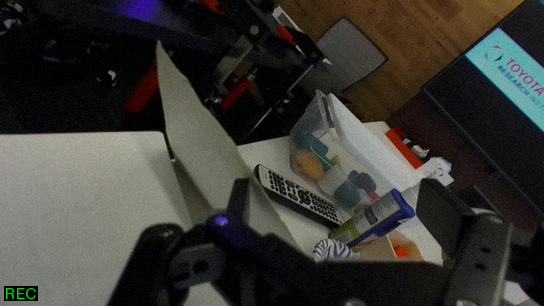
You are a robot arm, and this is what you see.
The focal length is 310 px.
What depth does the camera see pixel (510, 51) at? 153 cm
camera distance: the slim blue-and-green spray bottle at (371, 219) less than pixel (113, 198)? no
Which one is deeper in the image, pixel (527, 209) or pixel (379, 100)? pixel (379, 100)
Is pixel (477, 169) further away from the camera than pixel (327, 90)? no
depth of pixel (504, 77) 157 cm
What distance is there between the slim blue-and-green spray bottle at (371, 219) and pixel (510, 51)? 157 cm
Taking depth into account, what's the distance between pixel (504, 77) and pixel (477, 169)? 53 cm
